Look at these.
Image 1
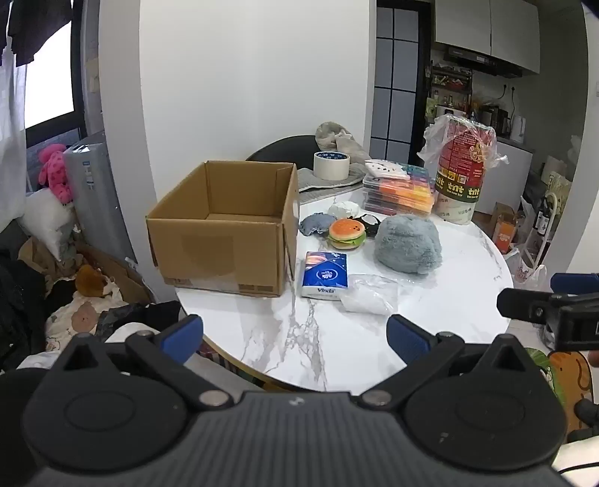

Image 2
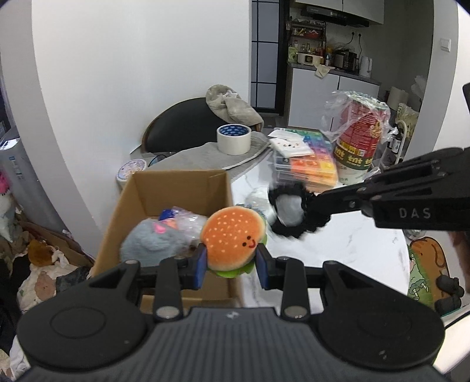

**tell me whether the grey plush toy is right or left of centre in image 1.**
Right.

